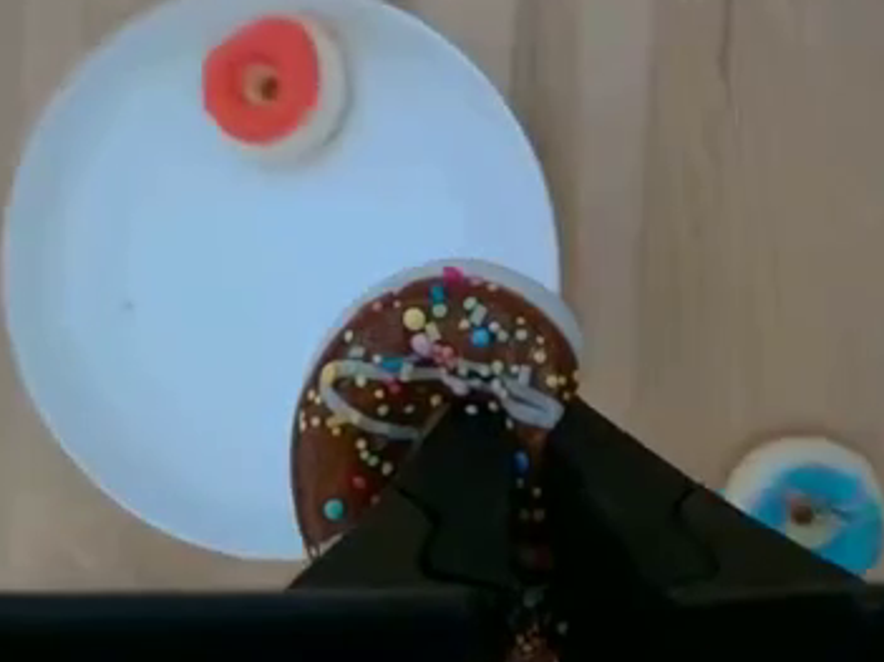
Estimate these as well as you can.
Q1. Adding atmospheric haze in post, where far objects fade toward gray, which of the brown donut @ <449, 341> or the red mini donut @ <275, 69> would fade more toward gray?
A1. The red mini donut

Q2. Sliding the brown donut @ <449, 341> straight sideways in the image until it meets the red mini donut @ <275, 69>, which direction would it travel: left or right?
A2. Left

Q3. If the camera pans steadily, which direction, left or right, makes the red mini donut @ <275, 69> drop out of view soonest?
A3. Right

